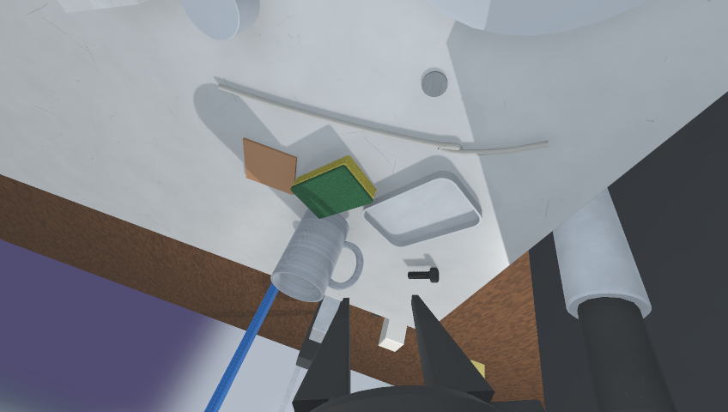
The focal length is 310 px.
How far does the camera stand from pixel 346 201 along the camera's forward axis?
1.247 ft

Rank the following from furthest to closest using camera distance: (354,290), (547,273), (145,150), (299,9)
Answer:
(547,273) → (354,290) → (145,150) → (299,9)

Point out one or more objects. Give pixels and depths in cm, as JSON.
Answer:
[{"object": "sponge", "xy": [334, 188], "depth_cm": 36.9}, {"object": "bolt", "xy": [426, 275], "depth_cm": 47.0}, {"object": "mug", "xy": [315, 258], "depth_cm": 38.7}, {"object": "tray", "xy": [423, 210], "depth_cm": 38.7}, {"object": "tile", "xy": [269, 166], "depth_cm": 40.3}, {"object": "coin", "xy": [434, 83], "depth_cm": 27.1}]

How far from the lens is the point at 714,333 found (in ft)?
1.325

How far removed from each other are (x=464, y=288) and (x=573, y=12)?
391 mm

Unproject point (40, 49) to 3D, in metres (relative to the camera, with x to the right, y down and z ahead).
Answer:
(-0.384, -0.186, 0.368)

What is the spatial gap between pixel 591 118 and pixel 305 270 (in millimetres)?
323

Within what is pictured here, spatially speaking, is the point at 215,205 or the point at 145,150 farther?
the point at 215,205

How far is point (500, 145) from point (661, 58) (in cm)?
12.1

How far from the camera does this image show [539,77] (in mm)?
248

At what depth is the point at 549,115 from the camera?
0.874 ft

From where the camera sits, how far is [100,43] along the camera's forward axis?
13.32 inches

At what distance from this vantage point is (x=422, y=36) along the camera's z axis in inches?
9.79

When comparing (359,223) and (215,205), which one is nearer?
(359,223)

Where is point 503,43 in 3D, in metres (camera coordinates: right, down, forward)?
(0.107, -0.125, 0.237)

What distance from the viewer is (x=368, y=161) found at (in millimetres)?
358

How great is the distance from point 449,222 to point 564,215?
0.405ft

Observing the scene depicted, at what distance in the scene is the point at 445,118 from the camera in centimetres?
29.4
